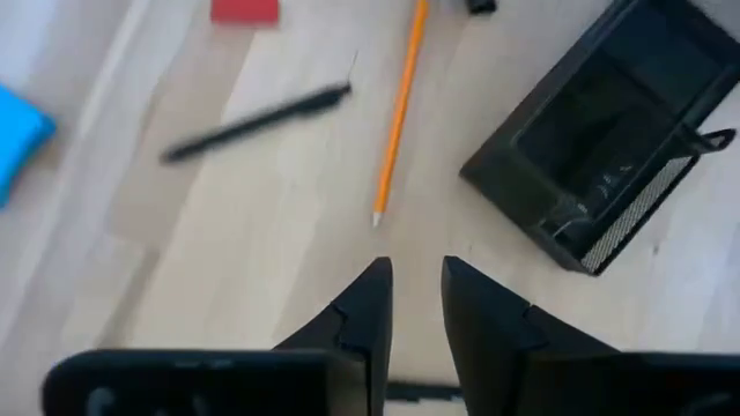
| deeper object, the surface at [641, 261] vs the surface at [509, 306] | the surface at [641, 261] |
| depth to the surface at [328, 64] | 27.3 cm |
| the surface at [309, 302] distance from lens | 26.1 cm |
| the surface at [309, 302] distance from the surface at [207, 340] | 7.5 cm |
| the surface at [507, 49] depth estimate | 27.8 cm |
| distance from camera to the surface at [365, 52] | 27.4 cm |
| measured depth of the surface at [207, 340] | 25.7 cm |
